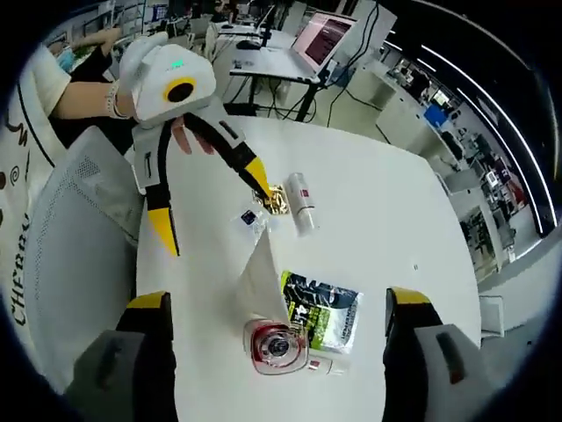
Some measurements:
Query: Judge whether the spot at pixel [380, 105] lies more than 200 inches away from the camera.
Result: No.
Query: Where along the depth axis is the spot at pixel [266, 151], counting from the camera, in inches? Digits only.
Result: 16.3
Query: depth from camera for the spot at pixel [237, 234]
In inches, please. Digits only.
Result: 11.8
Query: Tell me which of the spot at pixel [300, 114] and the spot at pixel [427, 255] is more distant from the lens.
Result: spot at pixel [300, 114]
